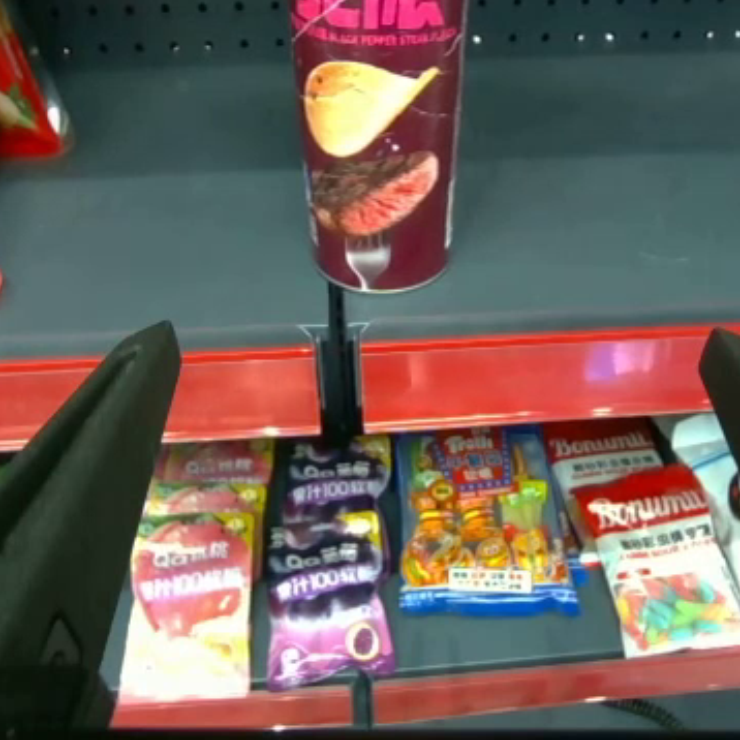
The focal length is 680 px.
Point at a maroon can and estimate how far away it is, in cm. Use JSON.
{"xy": [377, 131], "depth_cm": 24.2}
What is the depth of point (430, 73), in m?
0.230
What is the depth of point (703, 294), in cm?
30.8
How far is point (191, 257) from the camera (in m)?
0.320
